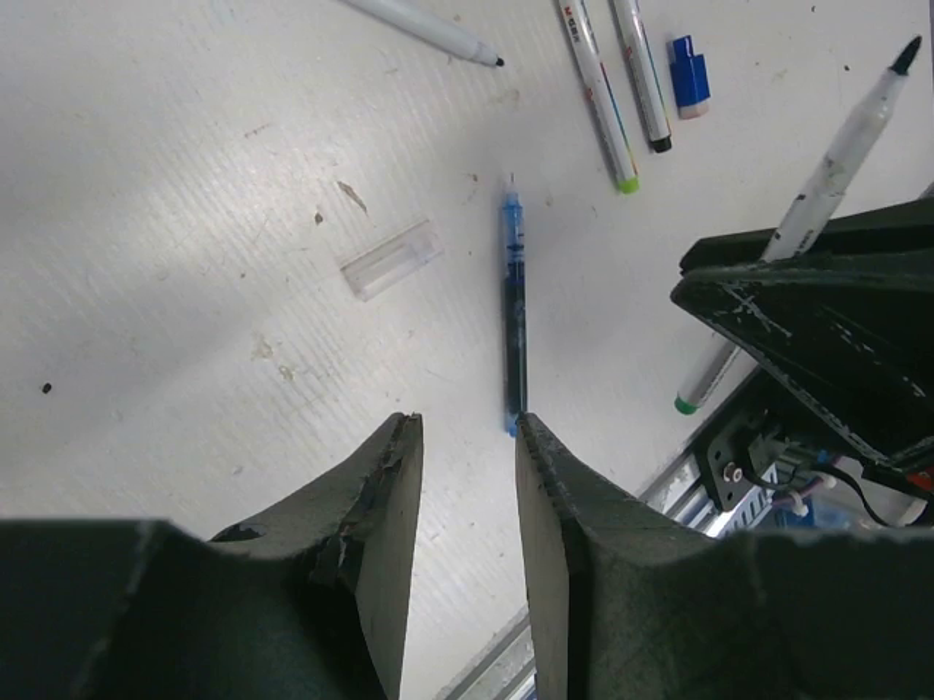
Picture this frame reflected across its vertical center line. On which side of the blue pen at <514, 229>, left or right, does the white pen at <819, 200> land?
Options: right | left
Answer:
left
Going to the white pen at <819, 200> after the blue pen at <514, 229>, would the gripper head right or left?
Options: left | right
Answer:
right
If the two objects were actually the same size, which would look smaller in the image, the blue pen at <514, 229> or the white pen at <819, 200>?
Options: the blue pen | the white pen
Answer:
the blue pen
